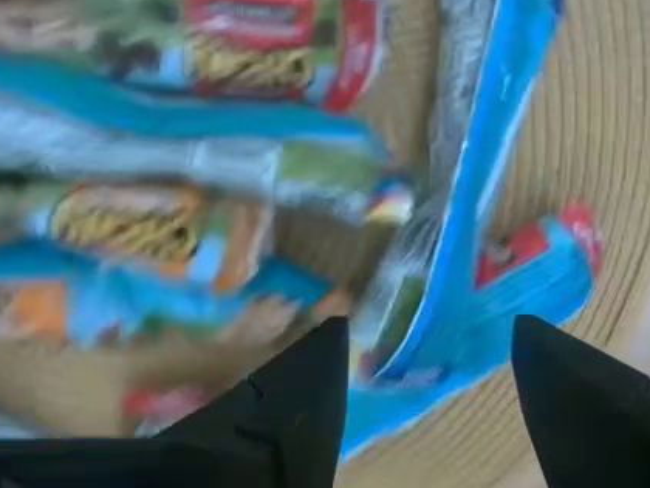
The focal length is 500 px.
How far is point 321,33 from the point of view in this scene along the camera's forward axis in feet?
0.42

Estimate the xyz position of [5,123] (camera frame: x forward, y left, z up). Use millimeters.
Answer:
(120, 70, 27)

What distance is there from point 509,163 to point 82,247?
0.12 metres

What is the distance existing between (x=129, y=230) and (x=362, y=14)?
0.08 m

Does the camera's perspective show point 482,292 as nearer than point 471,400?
Yes

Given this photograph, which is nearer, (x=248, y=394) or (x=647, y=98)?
(x=248, y=394)

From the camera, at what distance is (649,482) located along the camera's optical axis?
56 mm

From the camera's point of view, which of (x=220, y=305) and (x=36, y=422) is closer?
(x=220, y=305)

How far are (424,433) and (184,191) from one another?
122mm

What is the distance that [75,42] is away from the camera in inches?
5.03

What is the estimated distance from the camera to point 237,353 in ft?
0.55

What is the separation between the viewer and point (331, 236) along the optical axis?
161mm

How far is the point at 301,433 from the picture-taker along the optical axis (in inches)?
2.67

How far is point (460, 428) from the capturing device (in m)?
0.18

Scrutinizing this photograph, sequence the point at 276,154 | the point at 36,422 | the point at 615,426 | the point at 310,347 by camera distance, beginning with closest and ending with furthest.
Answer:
the point at 615,426
the point at 310,347
the point at 276,154
the point at 36,422

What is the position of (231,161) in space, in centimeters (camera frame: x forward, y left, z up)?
(12.4, 2.2, 2.0)

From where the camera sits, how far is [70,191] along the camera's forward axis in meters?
0.13

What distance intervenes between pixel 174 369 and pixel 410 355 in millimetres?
77

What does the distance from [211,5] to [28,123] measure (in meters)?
0.05

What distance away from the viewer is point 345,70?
13.2cm

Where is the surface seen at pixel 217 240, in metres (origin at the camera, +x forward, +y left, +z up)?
(0.134, 0.027, 0.001)

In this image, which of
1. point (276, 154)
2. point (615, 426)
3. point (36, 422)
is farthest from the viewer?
point (36, 422)

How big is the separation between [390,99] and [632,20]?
3.20 inches
